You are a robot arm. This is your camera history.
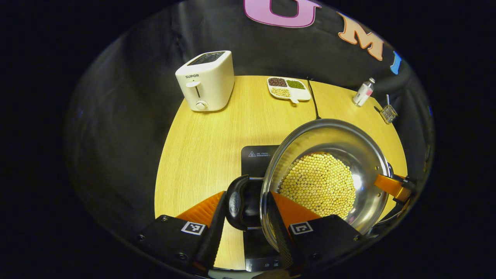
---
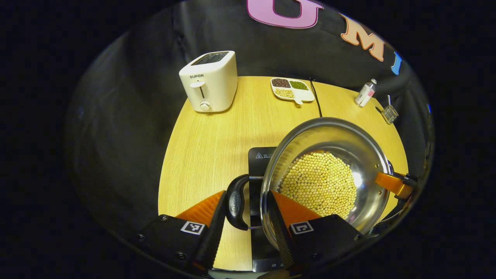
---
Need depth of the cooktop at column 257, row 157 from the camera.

23.3 centimeters

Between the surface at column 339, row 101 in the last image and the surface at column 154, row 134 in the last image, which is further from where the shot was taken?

The surface at column 339, row 101 in the last image

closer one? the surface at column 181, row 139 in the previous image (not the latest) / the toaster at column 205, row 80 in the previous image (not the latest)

The toaster at column 205, row 80 in the previous image (not the latest)

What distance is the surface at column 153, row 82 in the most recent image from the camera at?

26.3 centimeters

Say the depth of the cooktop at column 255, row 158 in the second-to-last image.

23.2 centimeters

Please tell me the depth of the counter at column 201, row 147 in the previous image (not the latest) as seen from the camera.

29.7 centimeters

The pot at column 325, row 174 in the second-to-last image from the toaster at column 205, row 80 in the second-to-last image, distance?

33.6 centimeters

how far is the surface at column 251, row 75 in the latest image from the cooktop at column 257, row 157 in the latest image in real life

46.3 centimeters

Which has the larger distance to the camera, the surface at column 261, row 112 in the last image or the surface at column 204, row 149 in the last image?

The surface at column 261, row 112 in the last image

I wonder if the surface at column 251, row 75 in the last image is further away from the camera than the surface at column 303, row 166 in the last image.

Yes

